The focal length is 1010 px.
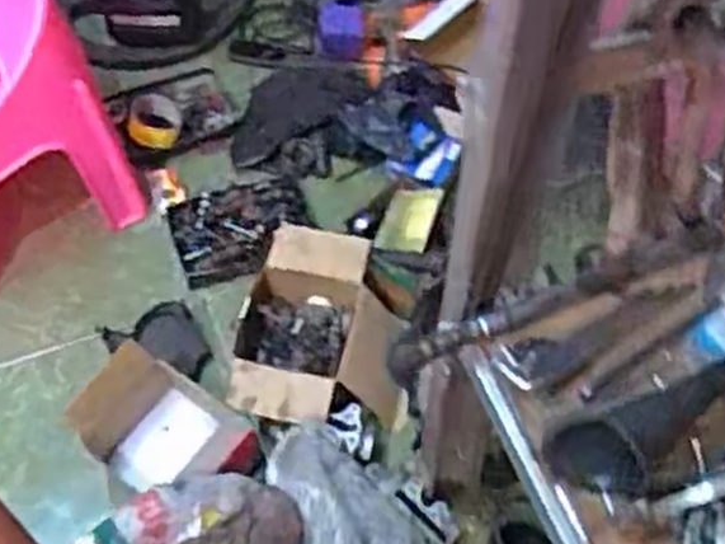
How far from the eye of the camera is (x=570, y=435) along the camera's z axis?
2.887ft

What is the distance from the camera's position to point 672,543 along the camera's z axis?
84.1 cm

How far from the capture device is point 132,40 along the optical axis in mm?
1819

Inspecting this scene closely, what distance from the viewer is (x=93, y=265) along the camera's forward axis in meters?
1.59

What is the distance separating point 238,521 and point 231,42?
98.3 cm

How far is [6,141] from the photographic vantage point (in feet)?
4.76

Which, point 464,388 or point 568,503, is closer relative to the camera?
point 568,503

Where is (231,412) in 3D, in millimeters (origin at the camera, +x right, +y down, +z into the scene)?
(-177, 189, 1367)

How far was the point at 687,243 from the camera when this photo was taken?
1.04m

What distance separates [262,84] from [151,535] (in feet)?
3.01

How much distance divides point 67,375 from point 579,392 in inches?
33.37

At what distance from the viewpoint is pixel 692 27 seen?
0.79 m

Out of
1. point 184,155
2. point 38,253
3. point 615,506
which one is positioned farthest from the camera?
point 184,155

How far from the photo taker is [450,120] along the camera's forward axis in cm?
164.4

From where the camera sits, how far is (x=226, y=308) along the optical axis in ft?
5.09

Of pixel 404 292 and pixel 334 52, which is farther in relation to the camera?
pixel 334 52

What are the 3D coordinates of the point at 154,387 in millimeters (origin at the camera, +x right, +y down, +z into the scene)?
(-289, 159, 1400)

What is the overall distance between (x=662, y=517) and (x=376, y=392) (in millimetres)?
634

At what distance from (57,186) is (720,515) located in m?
1.27

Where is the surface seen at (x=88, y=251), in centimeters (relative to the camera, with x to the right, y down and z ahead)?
(-43.9, -3.4, 160.8)

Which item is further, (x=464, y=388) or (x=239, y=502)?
(x=464, y=388)

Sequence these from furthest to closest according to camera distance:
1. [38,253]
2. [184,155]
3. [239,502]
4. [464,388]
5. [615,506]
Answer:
[184,155], [38,253], [464,388], [239,502], [615,506]

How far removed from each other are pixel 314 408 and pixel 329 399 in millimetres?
27
